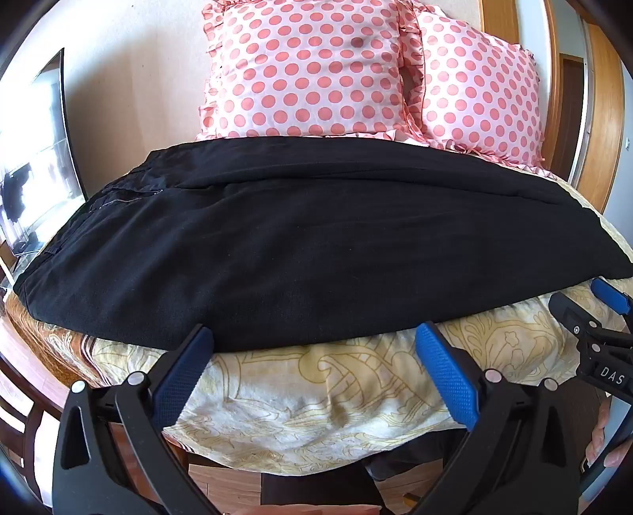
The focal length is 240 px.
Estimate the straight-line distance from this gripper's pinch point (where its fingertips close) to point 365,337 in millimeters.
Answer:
32

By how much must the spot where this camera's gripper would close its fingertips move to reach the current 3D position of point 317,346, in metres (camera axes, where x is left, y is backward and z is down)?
(-0.001, 0.025, 0.005)

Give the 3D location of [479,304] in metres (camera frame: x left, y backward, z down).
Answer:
(-0.093, -0.113, 0.025)

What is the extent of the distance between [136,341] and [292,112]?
1.474 ft

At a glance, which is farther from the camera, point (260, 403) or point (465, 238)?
point (465, 238)

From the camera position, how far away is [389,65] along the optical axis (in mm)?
365

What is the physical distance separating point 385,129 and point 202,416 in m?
0.51

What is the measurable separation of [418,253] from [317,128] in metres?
0.37

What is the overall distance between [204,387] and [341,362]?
0.207ft

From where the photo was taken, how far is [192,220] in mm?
175

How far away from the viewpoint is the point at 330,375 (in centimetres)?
9.4

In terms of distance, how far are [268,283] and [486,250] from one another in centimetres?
15.6

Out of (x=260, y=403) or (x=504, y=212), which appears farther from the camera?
(x=504, y=212)

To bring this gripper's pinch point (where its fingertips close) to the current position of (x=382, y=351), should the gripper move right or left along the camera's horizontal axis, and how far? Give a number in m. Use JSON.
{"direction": "right", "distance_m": 0.031}

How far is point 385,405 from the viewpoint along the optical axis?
9.0cm

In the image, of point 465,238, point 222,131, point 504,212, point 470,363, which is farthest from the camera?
point 222,131

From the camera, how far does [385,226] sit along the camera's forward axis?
6.86 inches

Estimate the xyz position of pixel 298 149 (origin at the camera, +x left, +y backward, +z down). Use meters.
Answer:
(0.022, -0.291, -0.142)

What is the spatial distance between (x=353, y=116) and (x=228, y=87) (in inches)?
10.28

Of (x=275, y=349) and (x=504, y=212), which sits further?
(x=504, y=212)

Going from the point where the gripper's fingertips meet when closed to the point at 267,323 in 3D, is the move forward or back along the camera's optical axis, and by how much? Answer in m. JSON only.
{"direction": "back", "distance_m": 0.022}

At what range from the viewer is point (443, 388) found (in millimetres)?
75

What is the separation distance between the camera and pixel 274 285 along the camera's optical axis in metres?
0.13

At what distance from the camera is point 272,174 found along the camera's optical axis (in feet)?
0.78

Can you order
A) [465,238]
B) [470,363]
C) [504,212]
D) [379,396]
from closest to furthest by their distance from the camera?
[470,363], [379,396], [465,238], [504,212]

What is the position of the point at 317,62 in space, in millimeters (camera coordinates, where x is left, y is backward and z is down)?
(-4, -357, -380)

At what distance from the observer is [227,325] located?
0.11m
